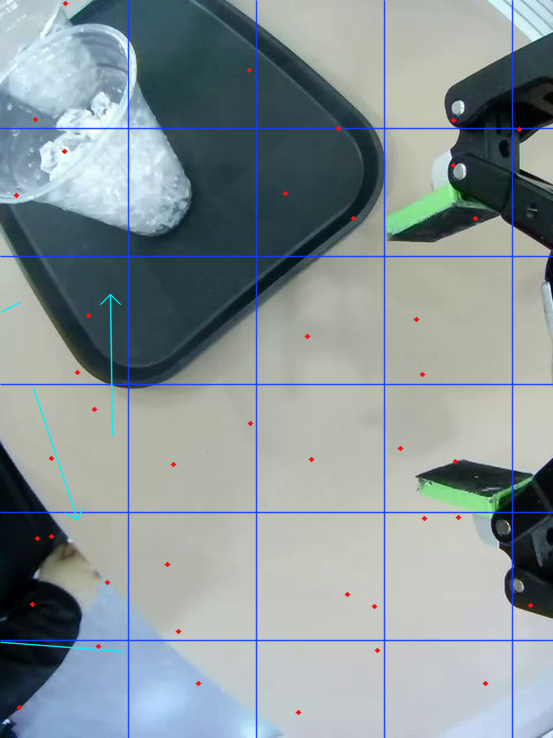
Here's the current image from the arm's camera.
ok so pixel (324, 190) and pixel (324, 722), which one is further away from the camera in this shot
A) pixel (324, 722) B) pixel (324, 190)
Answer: A) pixel (324, 722)
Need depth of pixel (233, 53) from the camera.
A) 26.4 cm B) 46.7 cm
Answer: A) 26.4 cm
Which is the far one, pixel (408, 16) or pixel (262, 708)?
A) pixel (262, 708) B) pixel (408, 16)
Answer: A) pixel (262, 708)
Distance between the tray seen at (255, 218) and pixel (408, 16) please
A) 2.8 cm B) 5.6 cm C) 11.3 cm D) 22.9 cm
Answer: D) 22.9 cm
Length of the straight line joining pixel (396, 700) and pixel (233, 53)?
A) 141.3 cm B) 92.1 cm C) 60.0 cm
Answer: C) 60.0 cm
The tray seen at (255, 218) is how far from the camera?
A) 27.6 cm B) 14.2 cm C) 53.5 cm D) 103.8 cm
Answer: A) 27.6 cm
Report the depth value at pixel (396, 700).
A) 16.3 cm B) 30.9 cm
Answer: B) 30.9 cm
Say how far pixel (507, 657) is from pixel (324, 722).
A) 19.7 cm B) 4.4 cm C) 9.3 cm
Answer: A) 19.7 cm
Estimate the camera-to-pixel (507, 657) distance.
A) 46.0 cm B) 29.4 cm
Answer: B) 29.4 cm
